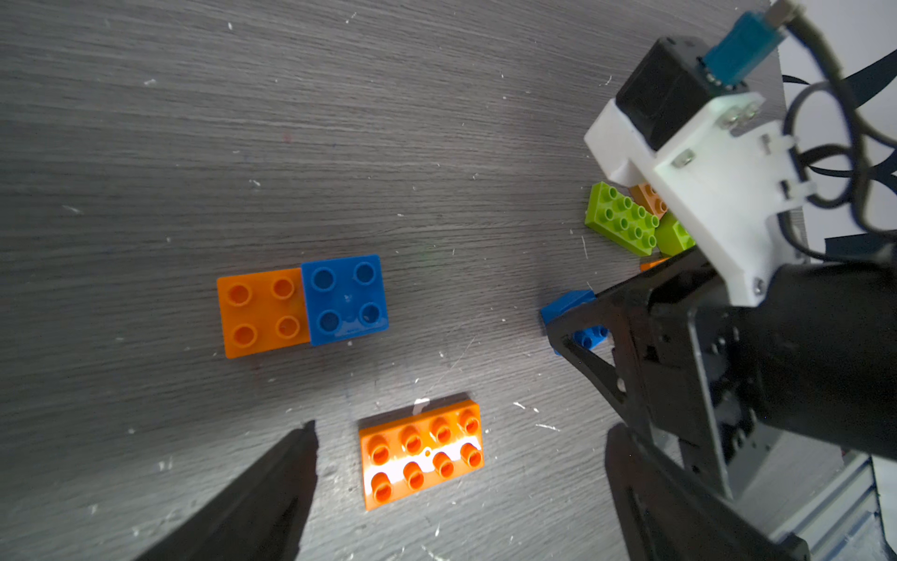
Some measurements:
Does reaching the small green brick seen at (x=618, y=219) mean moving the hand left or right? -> right
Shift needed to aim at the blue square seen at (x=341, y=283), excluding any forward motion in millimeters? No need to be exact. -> left: 46 millimeters; up: 26 millimeters
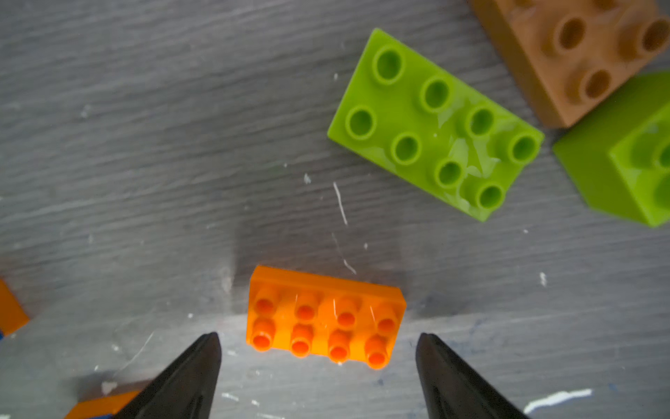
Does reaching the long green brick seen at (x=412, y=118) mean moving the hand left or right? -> right
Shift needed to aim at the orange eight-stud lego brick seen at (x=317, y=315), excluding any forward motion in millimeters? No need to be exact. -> left: 4 millimeters; up: 13 millimeters
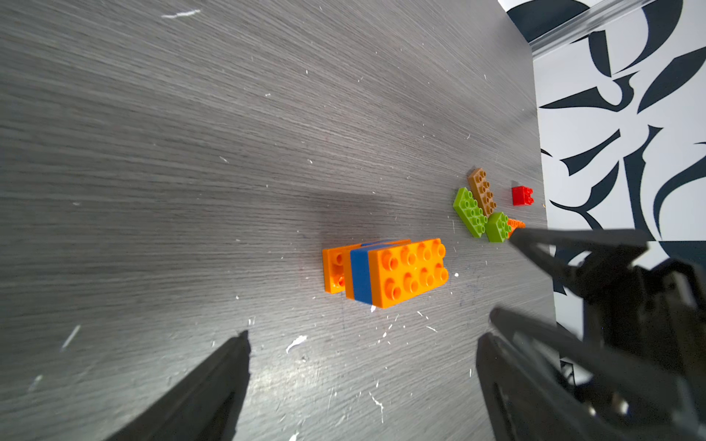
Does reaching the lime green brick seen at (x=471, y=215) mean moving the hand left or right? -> right
